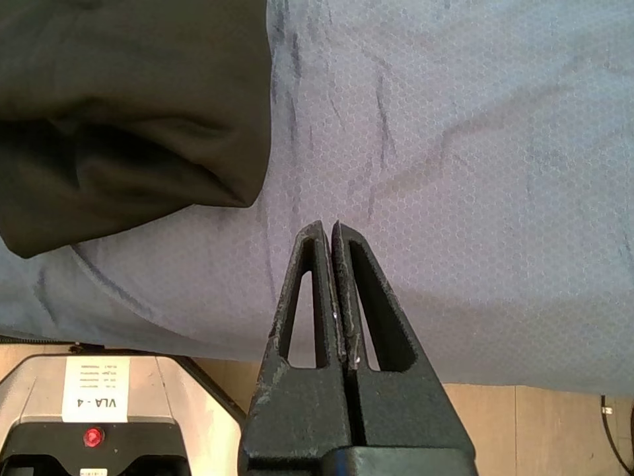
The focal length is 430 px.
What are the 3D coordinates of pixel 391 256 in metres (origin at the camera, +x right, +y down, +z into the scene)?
(0.056, 0.014, 0.330)

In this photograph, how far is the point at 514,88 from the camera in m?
0.364

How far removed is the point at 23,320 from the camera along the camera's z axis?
33.9 centimetres

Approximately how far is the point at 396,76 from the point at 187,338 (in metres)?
0.282

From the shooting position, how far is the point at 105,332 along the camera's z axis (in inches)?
13.49

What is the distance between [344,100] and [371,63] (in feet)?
0.138

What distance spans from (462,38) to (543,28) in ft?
0.229

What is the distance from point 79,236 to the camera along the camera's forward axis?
0.958 feet

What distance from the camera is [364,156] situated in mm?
350

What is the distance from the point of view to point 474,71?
0.368 meters

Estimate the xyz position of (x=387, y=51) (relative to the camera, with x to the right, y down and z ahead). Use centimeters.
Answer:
(6.0, -16.0, 36.8)

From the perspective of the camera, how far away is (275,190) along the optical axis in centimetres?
33.7

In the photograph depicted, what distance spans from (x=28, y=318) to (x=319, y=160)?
0.897 feet

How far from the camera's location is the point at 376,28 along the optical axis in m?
0.370

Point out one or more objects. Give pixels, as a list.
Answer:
- garment (87, 111)
